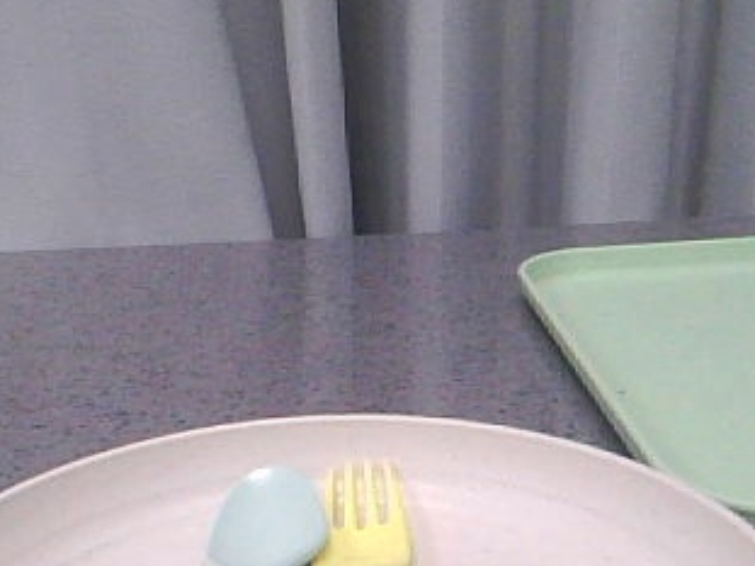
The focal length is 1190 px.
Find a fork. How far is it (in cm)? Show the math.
Position in the image: (367, 550)
Opposite edges: (329, 538), (411, 550)
Size in pixels = √((411 - 329)² + (550 - 538)²) = 83 px
True size ≈ 2.2 cm
Distance from the camera = focal length · true size / size in pixels = 1190 · 2.2 / 83 = 31.5 cm
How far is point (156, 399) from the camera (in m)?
0.44
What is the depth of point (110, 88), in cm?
61.9
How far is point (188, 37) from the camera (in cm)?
60.9
